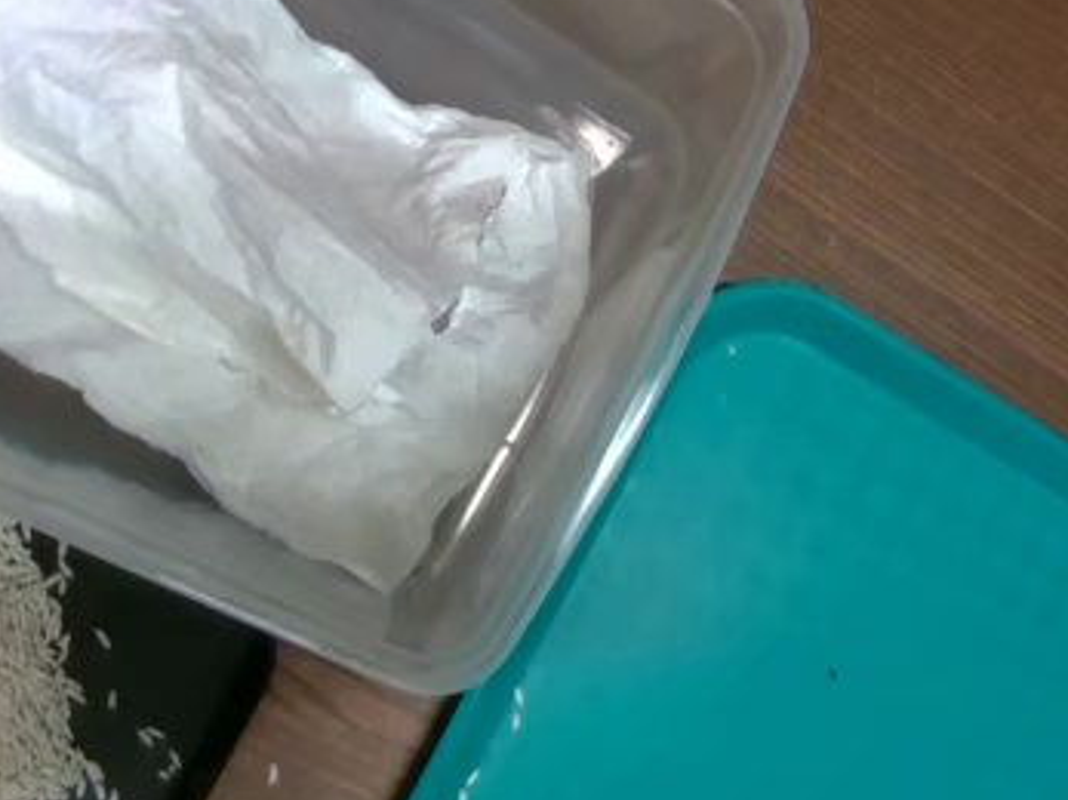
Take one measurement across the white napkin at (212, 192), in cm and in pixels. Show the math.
Actual size: about 12.0 cm
Opposite edges: (96, 406), (300, 31)
Size in pixels = sqrt((300 - 96)^2 + (406 - 31)^2) = 427 px
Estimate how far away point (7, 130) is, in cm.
25.5
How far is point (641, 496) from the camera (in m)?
0.334
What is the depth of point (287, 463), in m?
0.292
